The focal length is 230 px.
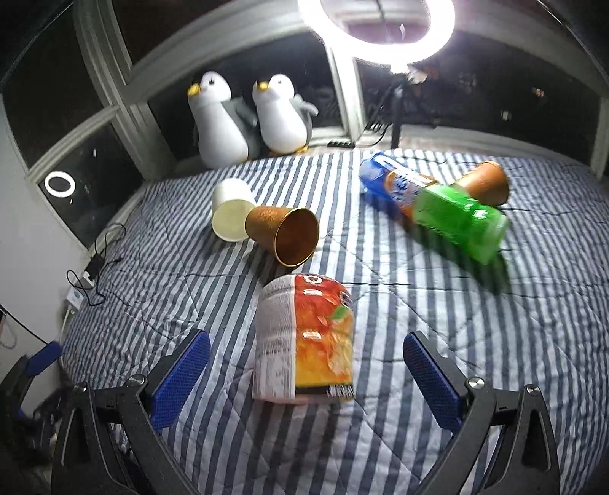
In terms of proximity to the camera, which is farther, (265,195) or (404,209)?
(265,195)

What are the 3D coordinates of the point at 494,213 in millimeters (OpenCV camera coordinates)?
(213, -58, 196)

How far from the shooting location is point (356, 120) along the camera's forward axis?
50.8 centimetres

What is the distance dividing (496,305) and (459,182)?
17.4 cm

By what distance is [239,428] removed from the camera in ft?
0.620

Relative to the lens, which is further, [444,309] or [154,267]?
[154,267]

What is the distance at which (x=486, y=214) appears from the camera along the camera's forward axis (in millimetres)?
201

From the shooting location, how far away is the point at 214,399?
8.41 inches

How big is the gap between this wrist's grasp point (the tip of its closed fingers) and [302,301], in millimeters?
44

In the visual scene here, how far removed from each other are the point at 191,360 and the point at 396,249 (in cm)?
26.3

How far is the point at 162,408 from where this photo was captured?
6.3 centimetres

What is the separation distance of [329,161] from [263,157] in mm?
225

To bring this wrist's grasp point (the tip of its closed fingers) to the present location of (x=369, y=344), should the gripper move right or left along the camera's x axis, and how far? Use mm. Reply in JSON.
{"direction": "right", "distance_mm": 63}

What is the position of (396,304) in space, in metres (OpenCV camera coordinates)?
(0.100, 0.044, 0.239)

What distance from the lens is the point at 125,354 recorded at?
275mm

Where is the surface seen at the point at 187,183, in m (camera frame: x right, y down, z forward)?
(-0.336, -0.229, 0.582)

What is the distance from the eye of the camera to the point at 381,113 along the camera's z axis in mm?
489

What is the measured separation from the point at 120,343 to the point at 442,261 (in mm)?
503

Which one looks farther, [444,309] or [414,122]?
[414,122]

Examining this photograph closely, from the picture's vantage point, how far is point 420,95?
1.416 ft

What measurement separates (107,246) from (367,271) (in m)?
0.726

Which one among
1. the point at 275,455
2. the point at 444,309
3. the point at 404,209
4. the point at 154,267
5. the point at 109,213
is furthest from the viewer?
the point at 109,213

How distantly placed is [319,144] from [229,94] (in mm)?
276

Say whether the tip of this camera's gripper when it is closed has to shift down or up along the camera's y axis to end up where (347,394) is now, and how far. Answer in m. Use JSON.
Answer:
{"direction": "down", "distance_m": 0.054}

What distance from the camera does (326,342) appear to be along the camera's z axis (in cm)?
15.8

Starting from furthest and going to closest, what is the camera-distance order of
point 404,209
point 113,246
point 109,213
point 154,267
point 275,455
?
point 109,213 > point 113,246 > point 154,267 > point 404,209 > point 275,455

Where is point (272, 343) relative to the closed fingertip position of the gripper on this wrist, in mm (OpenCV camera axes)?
(-25, 21, 32)
